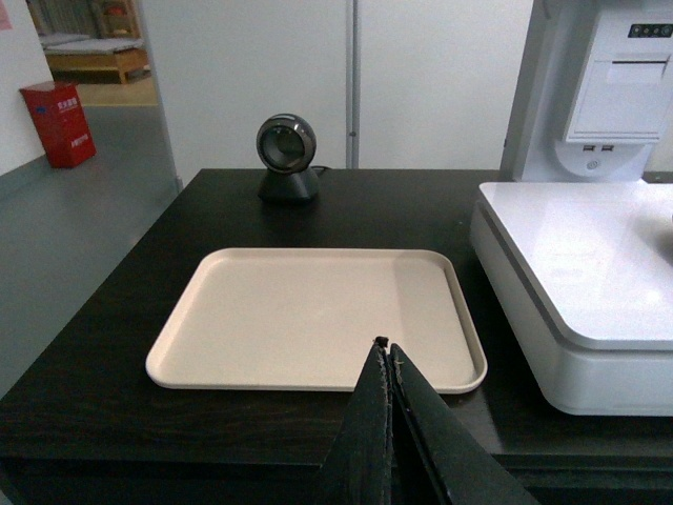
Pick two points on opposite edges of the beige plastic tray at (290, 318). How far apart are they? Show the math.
Physical size ≈ 30.3 cm
Edge pixels: (169, 316), (471, 322)
Size in pixels = sqrt((471 - 169)^2 + (322 - 316)^2) = 302 px
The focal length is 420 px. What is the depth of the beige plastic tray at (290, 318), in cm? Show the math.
Distance = focal length * physical size / size in pixels = 420 * 30.3 / 302 = 42.1 cm
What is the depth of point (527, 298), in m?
0.362
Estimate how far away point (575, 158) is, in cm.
56.6
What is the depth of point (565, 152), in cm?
56.1
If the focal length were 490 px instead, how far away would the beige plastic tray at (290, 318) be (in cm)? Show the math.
Distance = focal length * physical size / size in pixels = 490 * 30.3 / 302 = 49.2 cm
